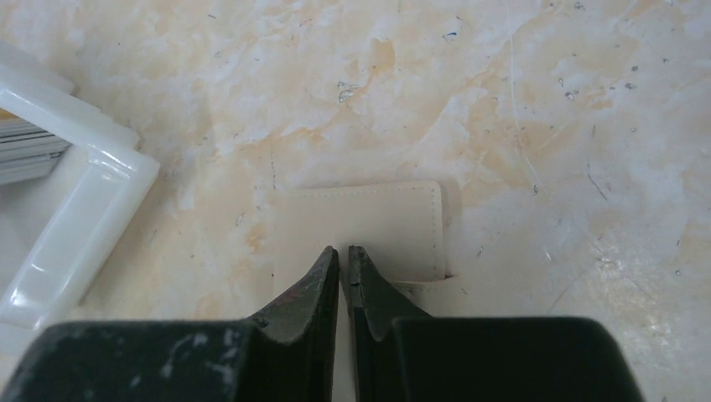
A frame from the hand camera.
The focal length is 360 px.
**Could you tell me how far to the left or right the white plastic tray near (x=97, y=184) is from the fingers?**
left by 4.9 in

